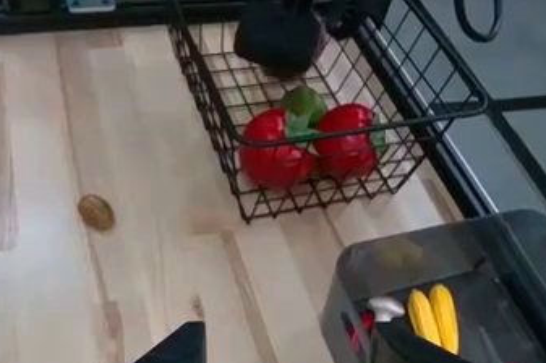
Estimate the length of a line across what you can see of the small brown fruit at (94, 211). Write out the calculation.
Physical size ≈ 3.5 cm
Edges: (81, 198), (111, 228)
Size in pixels = √((111 − 81)² + (228 − 198)²) = 42 px
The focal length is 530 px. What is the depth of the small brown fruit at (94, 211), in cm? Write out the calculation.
Depth = focal length × physical size ÷ size in pixels = 530 × 3.5 ÷ 42 = 44.2 cm
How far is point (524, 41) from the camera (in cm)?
223.7
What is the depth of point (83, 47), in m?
0.571
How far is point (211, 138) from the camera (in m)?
0.521
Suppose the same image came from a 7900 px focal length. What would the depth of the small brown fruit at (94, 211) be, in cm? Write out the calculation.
Depth = focal length × physical size ÷ size in pixels = 7900 × 3.5 ÷ 42 = 658.3 cm
